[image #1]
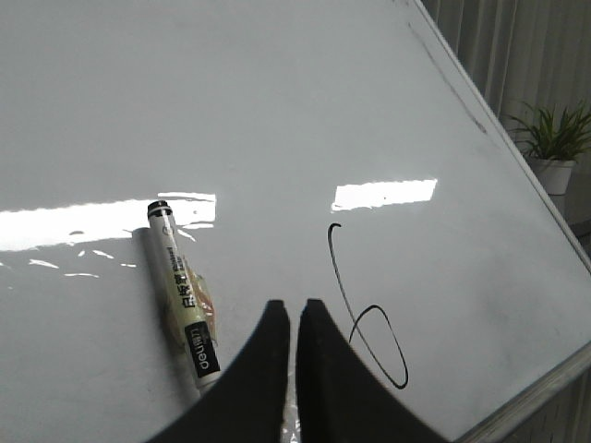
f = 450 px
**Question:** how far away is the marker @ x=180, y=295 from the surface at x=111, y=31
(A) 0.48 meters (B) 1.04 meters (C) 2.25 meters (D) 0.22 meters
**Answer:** (D)

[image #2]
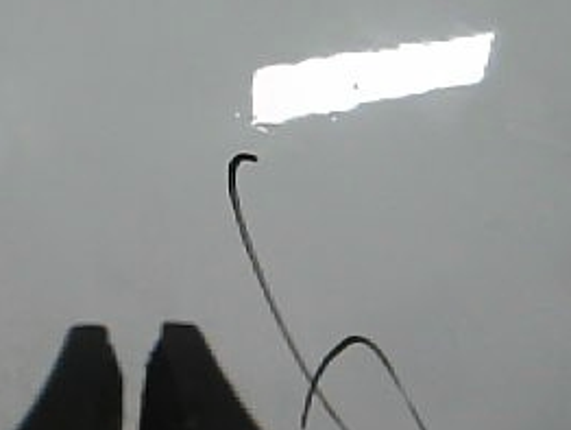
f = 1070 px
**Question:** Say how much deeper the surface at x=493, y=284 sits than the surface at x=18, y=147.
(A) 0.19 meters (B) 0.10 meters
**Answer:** (B)

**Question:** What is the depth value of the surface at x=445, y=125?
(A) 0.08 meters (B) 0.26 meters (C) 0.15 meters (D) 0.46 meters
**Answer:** (D)

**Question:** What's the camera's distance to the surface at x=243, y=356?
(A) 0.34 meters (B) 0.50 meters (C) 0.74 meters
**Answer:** (A)

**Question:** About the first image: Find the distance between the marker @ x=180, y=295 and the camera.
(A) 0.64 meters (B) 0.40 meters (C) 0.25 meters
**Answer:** (C)

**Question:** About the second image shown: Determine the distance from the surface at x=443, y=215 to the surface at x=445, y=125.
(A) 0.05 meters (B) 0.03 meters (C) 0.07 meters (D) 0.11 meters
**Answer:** (A)

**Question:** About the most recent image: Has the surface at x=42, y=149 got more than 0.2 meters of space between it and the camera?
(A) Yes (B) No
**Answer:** (A)

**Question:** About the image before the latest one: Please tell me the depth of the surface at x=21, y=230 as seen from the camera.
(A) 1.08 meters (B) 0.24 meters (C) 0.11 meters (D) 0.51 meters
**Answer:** (B)

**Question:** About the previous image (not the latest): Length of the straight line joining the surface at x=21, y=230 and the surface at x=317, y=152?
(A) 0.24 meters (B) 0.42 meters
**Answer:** (A)

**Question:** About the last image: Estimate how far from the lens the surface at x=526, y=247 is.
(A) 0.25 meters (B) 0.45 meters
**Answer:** (B)

